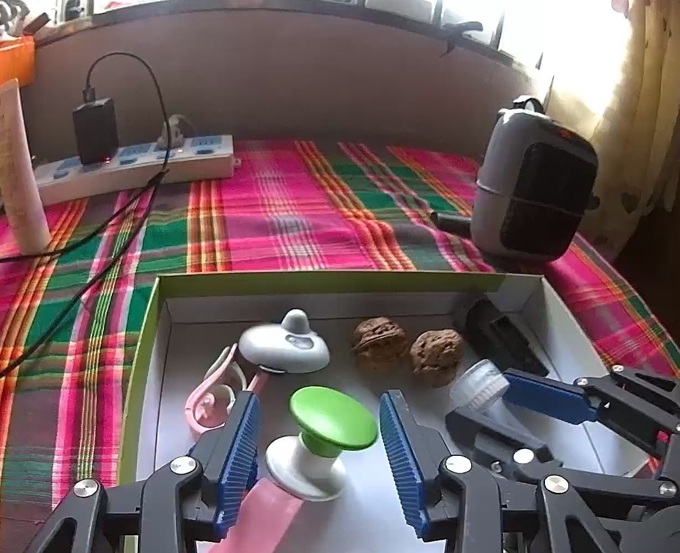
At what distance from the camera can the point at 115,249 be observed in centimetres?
21.5

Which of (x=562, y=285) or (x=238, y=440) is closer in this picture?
(x=238, y=440)

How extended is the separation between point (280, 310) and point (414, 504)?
12.5 centimetres

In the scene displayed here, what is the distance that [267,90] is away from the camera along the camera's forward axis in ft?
1.465

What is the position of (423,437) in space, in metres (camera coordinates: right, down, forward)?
(0.024, 0.044, 0.086)

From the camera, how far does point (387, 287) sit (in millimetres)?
184

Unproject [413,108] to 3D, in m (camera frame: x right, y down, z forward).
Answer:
(0.128, -0.290, 0.526)

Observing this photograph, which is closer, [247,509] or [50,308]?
[247,509]

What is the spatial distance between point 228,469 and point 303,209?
0.797ft

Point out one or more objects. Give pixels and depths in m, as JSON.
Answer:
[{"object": "walnuts", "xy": [378, 343], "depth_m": 0.156}, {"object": "pink bottle", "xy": [252, 533], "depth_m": 0.081}]

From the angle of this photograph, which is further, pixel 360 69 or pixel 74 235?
pixel 360 69

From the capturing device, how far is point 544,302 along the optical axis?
0.670ft

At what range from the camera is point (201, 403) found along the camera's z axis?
12.2 cm

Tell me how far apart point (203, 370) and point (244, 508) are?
0.078 m

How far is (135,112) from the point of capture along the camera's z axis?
0.392 m

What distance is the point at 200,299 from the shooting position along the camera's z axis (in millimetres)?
162

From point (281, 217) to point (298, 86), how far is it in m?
0.302

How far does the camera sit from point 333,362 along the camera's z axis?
0.169 m
